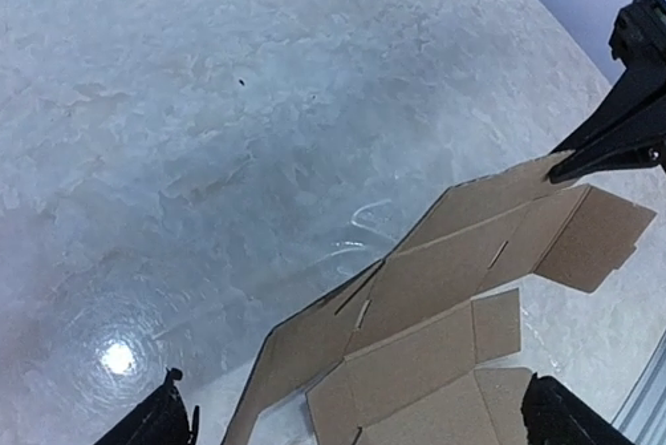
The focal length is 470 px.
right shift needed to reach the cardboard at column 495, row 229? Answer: Yes
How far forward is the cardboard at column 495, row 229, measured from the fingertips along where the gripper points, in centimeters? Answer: 15.0 centimeters
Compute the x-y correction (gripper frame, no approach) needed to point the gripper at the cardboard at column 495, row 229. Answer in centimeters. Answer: 8.0 centimeters right, 4.9 centimeters down
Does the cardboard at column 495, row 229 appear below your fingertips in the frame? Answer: No
